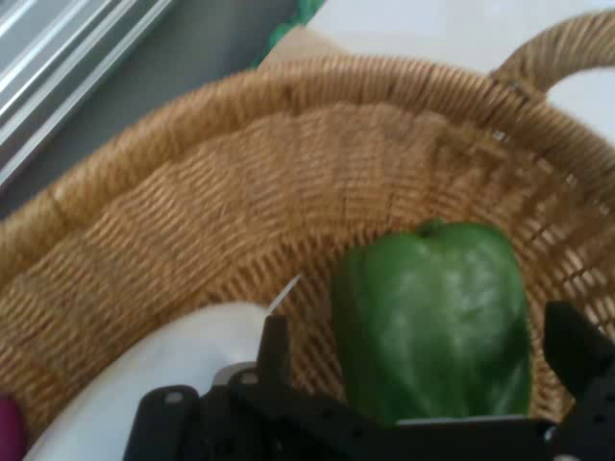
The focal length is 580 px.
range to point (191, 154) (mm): 250
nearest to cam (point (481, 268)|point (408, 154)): point (481, 268)
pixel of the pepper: (431, 317)
